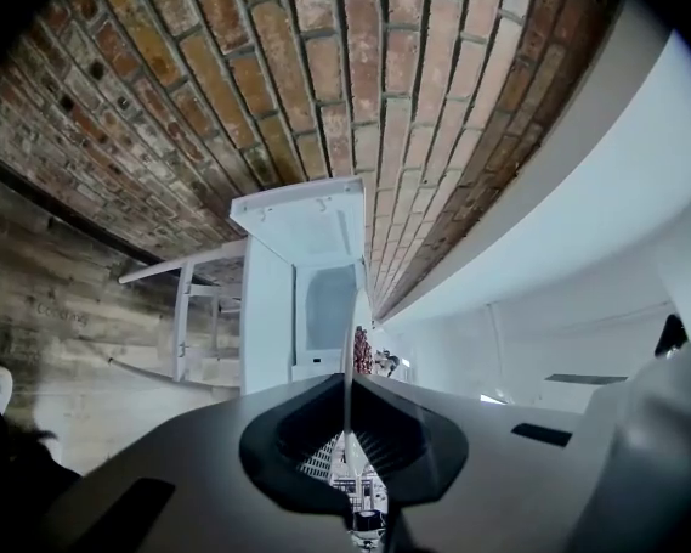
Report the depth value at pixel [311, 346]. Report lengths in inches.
21.8 in

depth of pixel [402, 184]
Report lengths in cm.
46.0 cm

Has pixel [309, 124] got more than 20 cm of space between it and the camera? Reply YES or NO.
YES

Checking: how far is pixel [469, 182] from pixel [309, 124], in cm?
44.9 cm

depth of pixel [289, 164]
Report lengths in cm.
37.2 cm

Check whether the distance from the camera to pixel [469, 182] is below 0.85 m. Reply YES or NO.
YES

